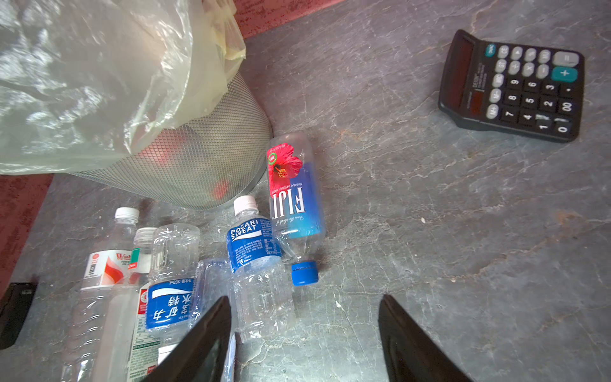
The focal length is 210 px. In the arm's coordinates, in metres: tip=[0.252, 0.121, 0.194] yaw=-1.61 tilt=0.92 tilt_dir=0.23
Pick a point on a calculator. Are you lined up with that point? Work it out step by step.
Calculator: at (512, 88)
Where the gripper would land, going straight down: (355, 295)
Gap right in the picture ≈ 0.208 m
Gap up in the picture ≈ 0.212 m
Picture right, in the arm's axes = (cos(yaw), sin(yaw)) = (cos(-1.61), sin(-1.61)) = (-0.039, -0.999)
Picture up, in the arm's axes = (-sin(yaw), cos(yaw)) = (0.999, -0.039)
Move = gap right · picture right + gap up · picture up = 0.208 · (-0.039, -0.999) + 0.212 · (0.999, -0.039) = (0.204, -0.216) m
Target = tip + move = (0.252, 0.121) + (0.204, -0.216) = (0.456, -0.095) m
Length of the move = √(0.204² + (-0.216)²) = 0.297 m
Lined up (within 0.02 m)? 0.297 ≥ 0.02, so no
